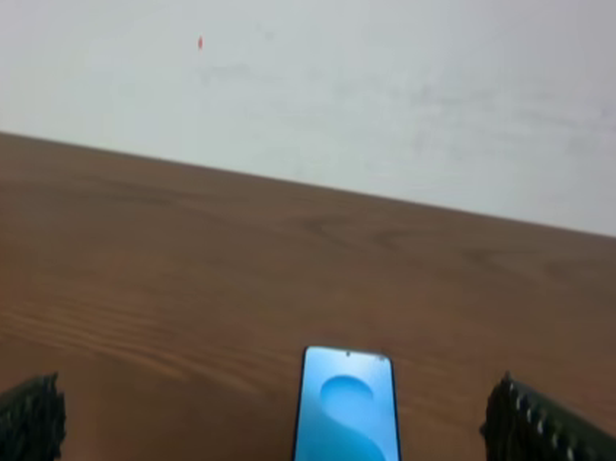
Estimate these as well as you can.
| nearer to lens (the point at 299,57 / the point at 187,416) | the point at 187,416 |
| more distant of the point at 331,359 / the point at 376,57 | the point at 376,57 |
| the point at 181,147 z-depth | 25.5 inches |
